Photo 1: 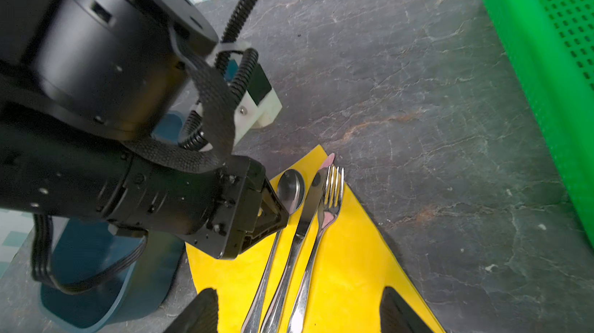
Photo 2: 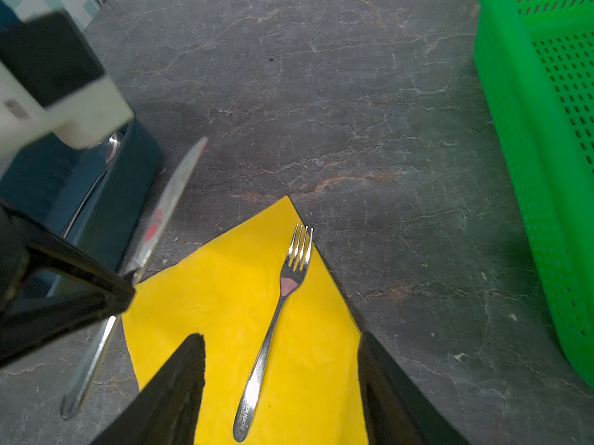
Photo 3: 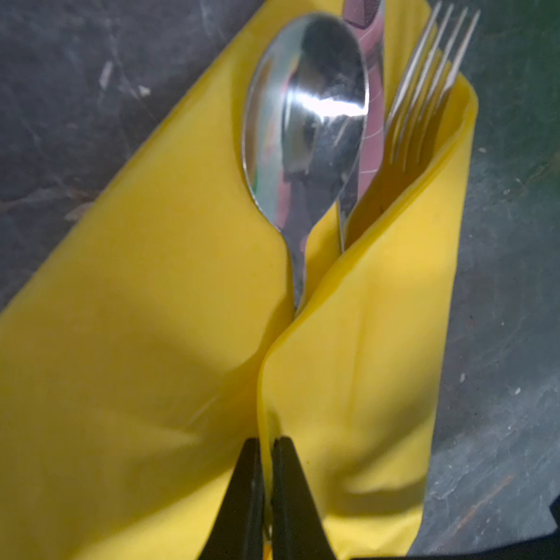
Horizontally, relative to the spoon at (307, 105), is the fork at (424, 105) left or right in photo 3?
right

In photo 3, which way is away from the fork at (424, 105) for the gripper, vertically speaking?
down

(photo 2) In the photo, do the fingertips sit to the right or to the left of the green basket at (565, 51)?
left

